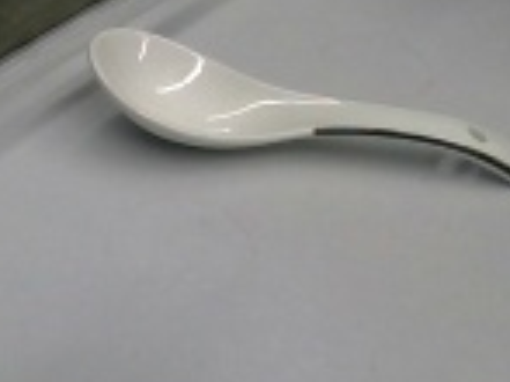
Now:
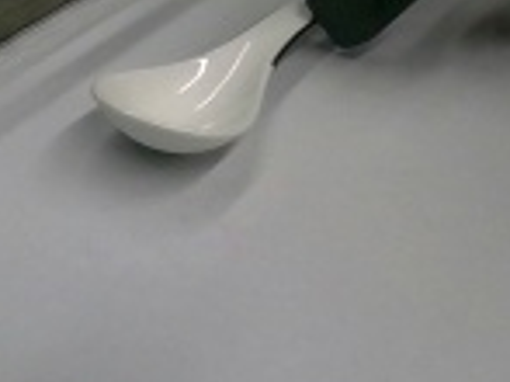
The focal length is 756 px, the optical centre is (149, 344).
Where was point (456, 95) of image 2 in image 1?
[477, 100]
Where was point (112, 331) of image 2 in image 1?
[131, 332]
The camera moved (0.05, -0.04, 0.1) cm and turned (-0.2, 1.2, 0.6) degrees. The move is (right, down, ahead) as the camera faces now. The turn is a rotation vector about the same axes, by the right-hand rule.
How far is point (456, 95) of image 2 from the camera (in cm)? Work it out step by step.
In image 1: (477, 100)
Lens distortion: small
Without the rotation = (477, 100) rotated by (0.2, -1.2, -0.6) degrees = (456, 96)
Shift in y = 96 − 95 = 1 px, too small to triangulate
Depth by eye ≈ 25.6 cm
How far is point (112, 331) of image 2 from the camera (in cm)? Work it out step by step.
In image 1: (131, 332)
Lens distortion: small
Without the rotation = (131, 332) rotated by (0.2, -1.2, -0.6) degrees = (115, 330)
Shift in x = 115 − 112 = 3 px, too small to triangulate
Depth by eye ≈ 17.9 cm
